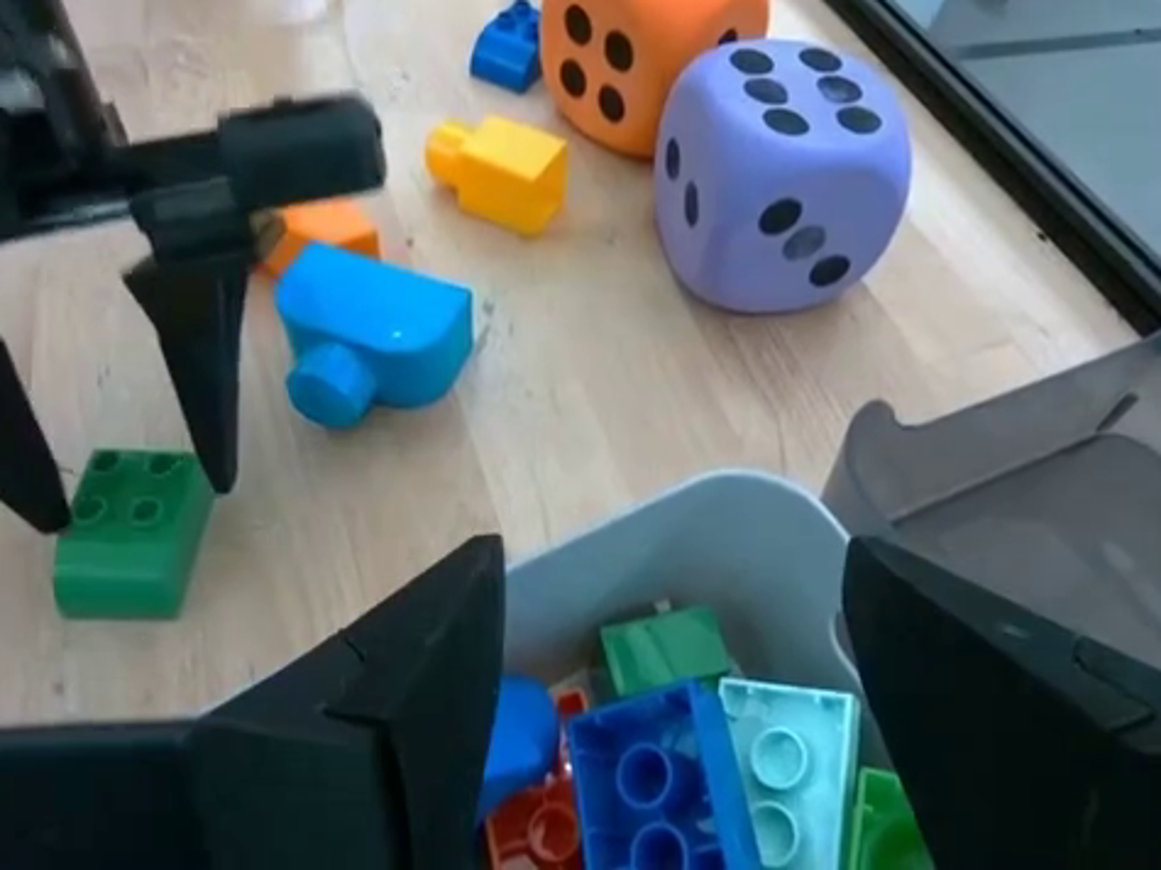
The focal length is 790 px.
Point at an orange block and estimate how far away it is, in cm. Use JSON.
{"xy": [348, 223], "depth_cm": 28.9}
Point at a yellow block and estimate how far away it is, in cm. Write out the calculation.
Location: (499, 162)
Endpoints: (429, 147), (563, 192)
Size in pixels = √((563 − 429)² + (192 − 147)²) = 141 px
Actual size ≈ 5.9 cm
Distance = focal length × actual size ÷ size in pixels = 790 × 5.9 ÷ 141 = 33.1 cm
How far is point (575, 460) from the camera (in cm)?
27.7
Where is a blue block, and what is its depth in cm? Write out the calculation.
Location: (375, 318)
Endpoints: (289, 336), (470, 336)
Size in pixels = 470 − 289 = 181 px
Actual size ≈ 6.0 cm
Distance = focal length × actual size ÷ size in pixels = 790 × 6.0 ÷ 181 = 26.2 cm
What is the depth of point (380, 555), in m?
0.248
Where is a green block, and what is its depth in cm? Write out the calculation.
Location: (125, 553)
Endpoints: (106, 617), (156, 454)
Size in pixels = √((156 − 106)² + (617 − 454)²) = 170 px
Actual size ≈ 4.9 cm
Distance = focal length × actual size ÷ size in pixels = 790 × 4.9 ÷ 170 = 22.8 cm
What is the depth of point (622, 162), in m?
0.375
